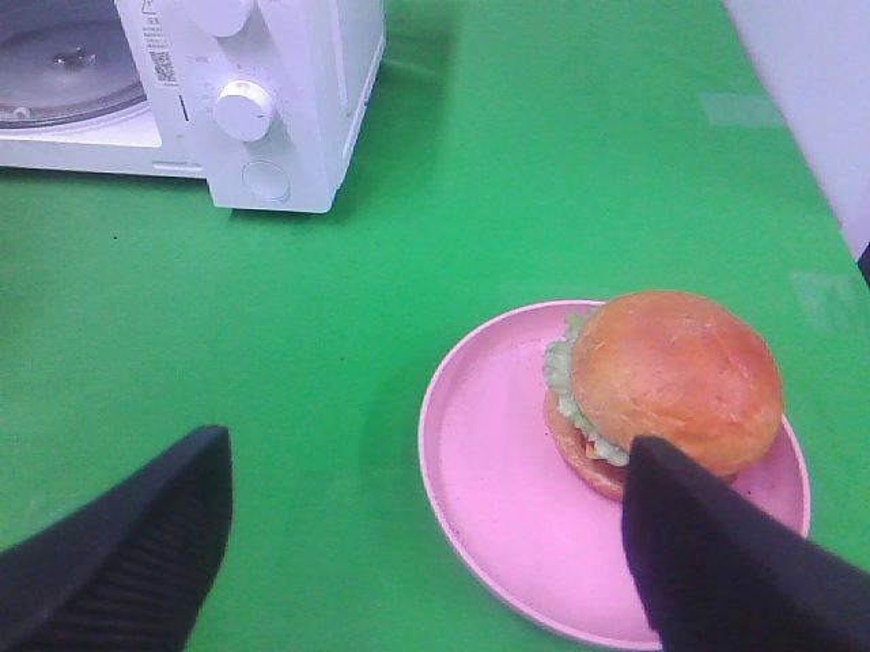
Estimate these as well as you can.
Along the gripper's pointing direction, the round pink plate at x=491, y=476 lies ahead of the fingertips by 8.7 inches.
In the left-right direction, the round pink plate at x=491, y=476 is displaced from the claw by 1.4 inches right.
